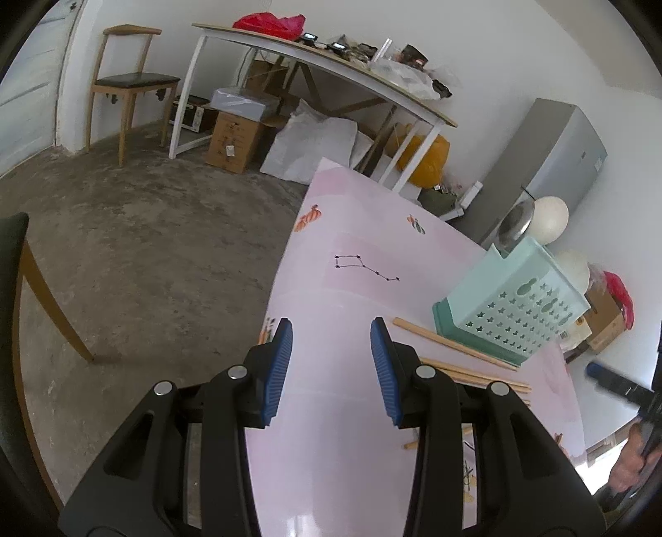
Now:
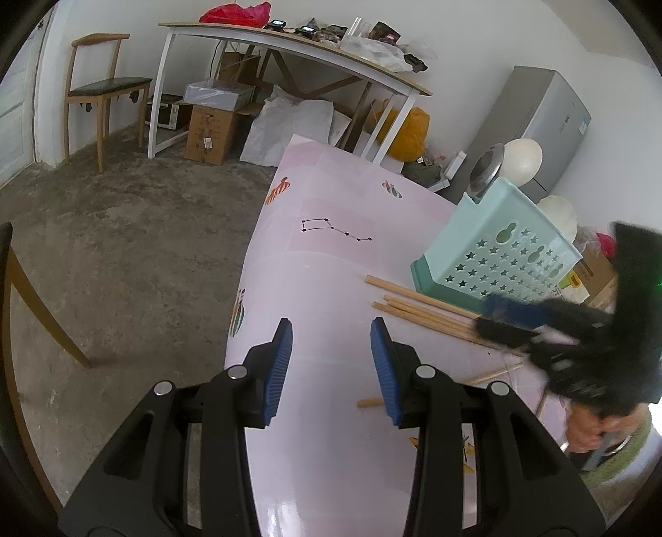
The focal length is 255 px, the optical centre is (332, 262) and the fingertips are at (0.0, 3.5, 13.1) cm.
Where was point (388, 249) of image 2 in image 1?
[413, 290]
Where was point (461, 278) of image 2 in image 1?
[480, 324]
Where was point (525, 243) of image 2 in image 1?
[541, 295]
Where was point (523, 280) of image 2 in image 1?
[534, 327]
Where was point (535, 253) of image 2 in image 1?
[549, 304]
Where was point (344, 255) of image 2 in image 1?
[374, 295]
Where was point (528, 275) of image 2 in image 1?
[539, 323]
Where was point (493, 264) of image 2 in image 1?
[510, 313]
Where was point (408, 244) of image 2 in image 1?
[431, 285]
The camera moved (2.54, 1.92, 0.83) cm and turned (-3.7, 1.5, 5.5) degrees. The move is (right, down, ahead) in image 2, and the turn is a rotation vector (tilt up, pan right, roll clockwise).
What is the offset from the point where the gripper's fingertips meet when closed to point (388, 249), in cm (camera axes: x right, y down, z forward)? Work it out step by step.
Match in image 1: (413, 290)
Lens distortion: too large to triangulate
Estimated depth: about 27.5 cm
Right of the camera: about 6.2 cm
Down from the camera: about -1.5 cm
Offset = (right, down, depth) - fingertips = (6.2, -1.5, 27.5) - (0.0, 3.5, 13.1) = (6.2, -5.0, 14.4) cm
If I closed now, would that point be between the fingertips? no
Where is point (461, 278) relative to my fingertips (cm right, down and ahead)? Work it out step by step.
Match in image 1: (480, 324)
Lens distortion: too large to triangulate
Estimated depth: about 21.6 cm
Right of the camera: about 12.1 cm
Down from the camera: about 1.4 cm
Offset = (right, down, depth) - fingertips = (12.1, 1.4, 21.6) - (0.0, 3.5, 13.1) = (12.1, -2.1, 8.5) cm
If I closed now, would that point be between the fingertips? no
